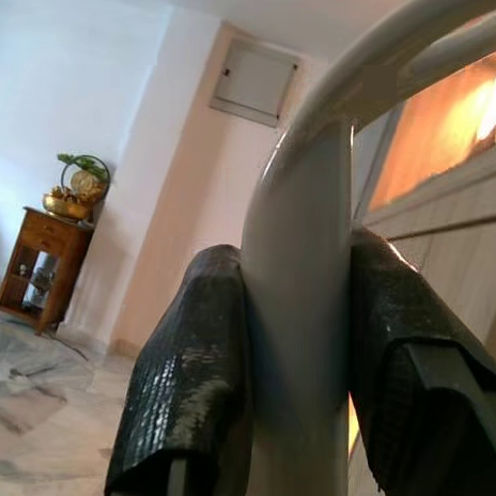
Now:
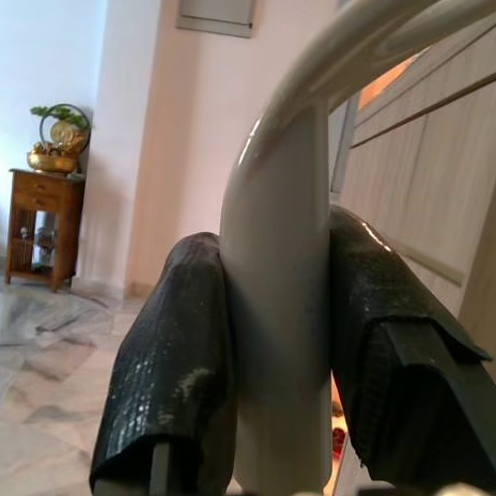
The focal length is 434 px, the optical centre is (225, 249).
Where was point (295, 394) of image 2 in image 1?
on the gripper
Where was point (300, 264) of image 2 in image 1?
moved
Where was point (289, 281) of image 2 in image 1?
moved
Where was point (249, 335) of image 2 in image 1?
on the gripper
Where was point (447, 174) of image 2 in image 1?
[446, 298]
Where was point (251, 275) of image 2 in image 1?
moved
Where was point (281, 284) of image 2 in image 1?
moved
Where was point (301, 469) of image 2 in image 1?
on the gripper
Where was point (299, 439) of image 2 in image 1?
on the gripper
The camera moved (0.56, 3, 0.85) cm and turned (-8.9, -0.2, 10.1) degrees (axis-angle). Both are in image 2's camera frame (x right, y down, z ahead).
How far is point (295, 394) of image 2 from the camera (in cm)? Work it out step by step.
Same point in image 1: it moves with the camera, so can't triangulate
Depth by eye ~ 7.9 cm
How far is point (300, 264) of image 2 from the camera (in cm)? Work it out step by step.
Same point in image 1: it moved, so can't triangulate
Depth by eye ~ 7.2 cm
